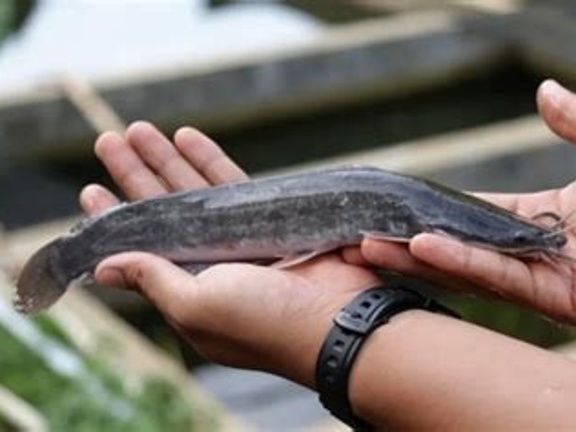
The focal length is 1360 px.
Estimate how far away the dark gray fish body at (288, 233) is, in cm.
73.1
